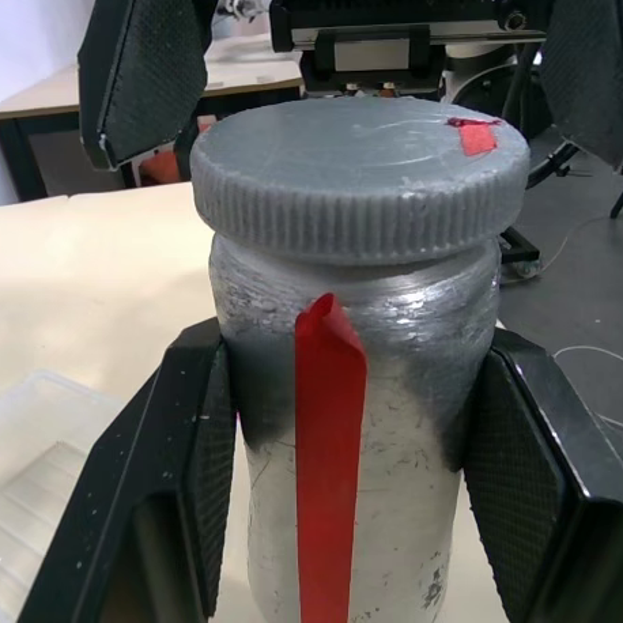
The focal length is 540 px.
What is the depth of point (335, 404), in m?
0.070
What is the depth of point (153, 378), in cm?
7.5
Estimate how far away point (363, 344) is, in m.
0.067
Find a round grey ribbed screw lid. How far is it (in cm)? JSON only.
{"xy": [347, 180], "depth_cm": 6.2}
